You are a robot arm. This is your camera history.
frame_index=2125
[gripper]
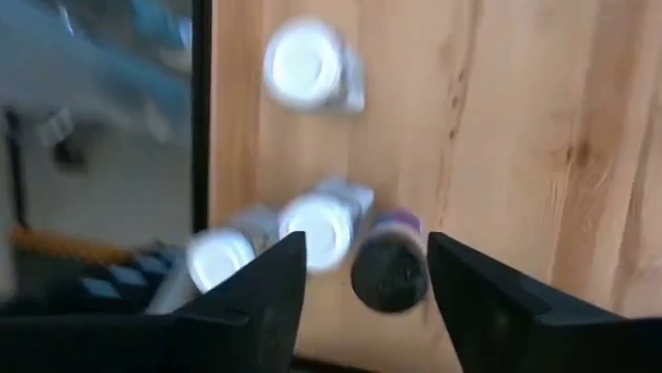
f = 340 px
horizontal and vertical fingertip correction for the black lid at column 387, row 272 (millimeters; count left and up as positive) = [-18, -57]
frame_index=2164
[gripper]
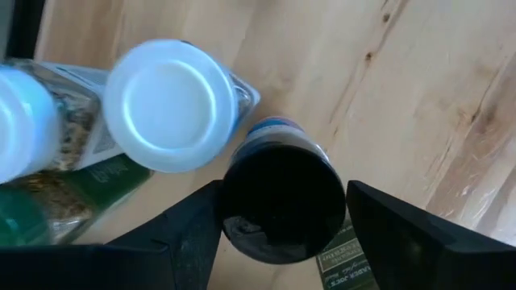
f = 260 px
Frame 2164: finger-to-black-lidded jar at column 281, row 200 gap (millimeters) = 18
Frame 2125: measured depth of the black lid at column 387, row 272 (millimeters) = 192
